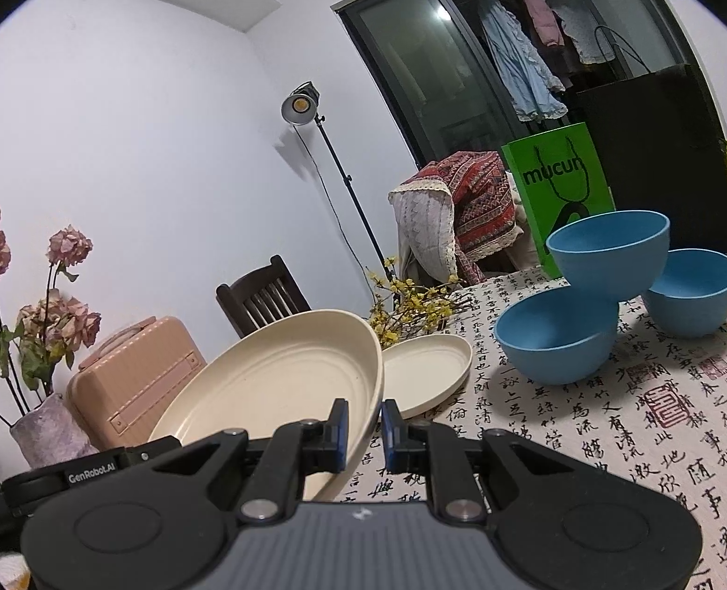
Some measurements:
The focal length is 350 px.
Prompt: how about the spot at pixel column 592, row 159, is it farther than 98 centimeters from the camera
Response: nope

